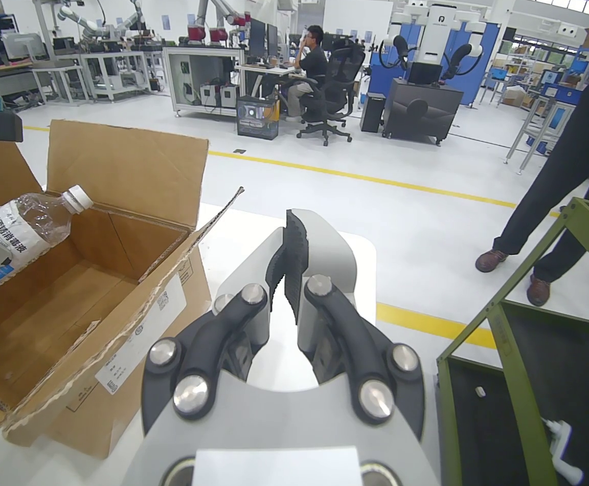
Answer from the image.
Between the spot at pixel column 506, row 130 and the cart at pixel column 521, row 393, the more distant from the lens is the spot at pixel column 506, row 130.
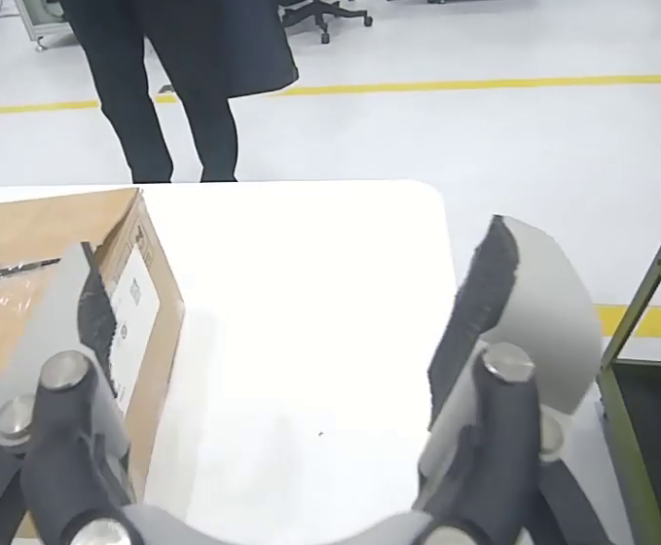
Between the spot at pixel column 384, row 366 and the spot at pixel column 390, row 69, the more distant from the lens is the spot at pixel column 390, row 69.
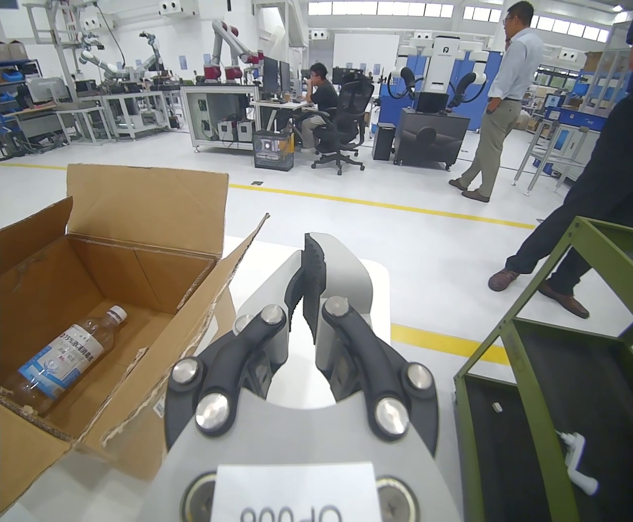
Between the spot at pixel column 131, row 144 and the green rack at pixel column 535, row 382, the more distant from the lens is the spot at pixel column 131, row 144.
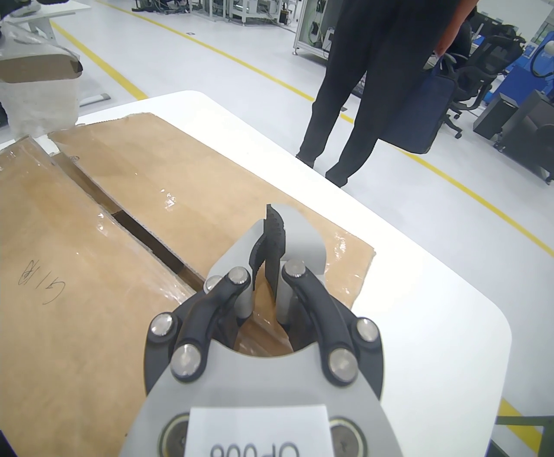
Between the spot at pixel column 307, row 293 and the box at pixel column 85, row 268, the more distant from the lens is the box at pixel column 85, row 268.
